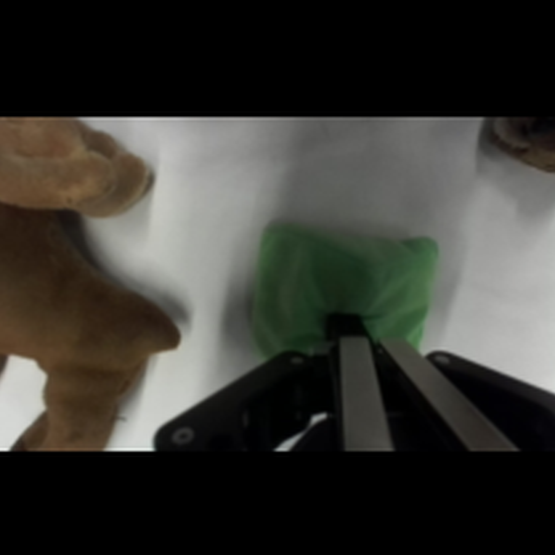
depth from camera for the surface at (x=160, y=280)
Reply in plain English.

The z-distance from the camera to the surface at (x=160, y=280) is 7.1 inches.

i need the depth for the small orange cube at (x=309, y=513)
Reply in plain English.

This image doesn't seem to have a small orange cube in it.

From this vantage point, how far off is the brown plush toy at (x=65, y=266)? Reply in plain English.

Seen from the camera, the brown plush toy at (x=65, y=266) lies at a depth of 5.7 inches.

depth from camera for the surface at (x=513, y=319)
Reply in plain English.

Relative to the camera, the surface at (x=513, y=319) sits at a depth of 7.8 inches.

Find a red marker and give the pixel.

This image doesn't seem to have a red marker in it.

